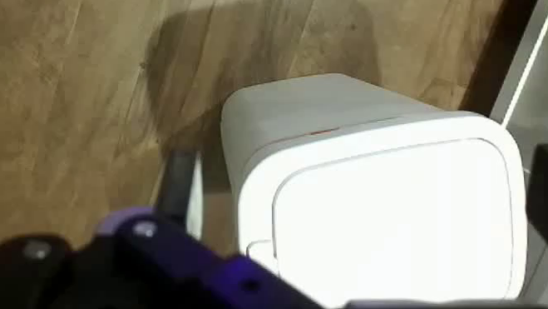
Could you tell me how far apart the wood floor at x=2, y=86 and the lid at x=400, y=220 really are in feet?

2.8 feet

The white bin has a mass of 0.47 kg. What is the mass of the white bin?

The white bin has a mass of 0.47 kg.

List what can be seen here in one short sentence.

There is a white bin, a wood floor, dark gripper parts and a pale grey surface at the right edge.

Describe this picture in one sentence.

A white bin with a rounded rectangular top stands on a brown wood floor, with dark, blurry gripper parts in the lower left.

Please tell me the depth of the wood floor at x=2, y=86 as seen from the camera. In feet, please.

4.0 feet

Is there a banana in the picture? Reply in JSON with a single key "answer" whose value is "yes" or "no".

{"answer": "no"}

